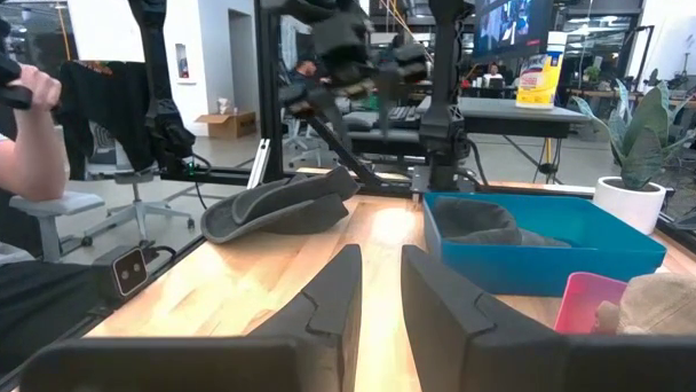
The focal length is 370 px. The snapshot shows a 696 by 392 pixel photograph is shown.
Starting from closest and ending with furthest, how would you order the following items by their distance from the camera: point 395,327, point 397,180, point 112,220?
point 395,327, point 397,180, point 112,220

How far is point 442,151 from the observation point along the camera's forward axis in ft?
2.388

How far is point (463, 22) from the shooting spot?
0.656m

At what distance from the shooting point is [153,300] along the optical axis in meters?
0.421

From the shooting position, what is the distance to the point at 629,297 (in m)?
0.299

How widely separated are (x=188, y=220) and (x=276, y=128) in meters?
2.172

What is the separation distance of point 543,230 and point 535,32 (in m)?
0.593

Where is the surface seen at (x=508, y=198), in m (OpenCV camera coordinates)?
(0.249, 0.005, 0.573)

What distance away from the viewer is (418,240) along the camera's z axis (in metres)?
0.587

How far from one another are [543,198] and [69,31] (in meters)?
5.273

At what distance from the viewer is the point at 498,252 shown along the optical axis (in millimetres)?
417

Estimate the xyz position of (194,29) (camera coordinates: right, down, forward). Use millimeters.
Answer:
(-1897, -2053, 4559)

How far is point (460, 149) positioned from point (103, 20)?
4748mm

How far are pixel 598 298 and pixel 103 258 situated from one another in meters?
0.501

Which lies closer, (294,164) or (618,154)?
(618,154)

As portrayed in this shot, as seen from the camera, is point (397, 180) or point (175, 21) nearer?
point (397, 180)

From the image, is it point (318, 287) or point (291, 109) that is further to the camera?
point (291, 109)

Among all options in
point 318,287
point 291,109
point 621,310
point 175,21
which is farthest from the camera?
point 175,21

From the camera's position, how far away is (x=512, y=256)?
1.371 ft

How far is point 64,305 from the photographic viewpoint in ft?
1.423

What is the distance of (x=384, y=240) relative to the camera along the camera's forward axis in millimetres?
585

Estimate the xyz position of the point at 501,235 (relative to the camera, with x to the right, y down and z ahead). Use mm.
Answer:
(191, 49, 459)

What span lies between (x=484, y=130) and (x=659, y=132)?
49.2cm
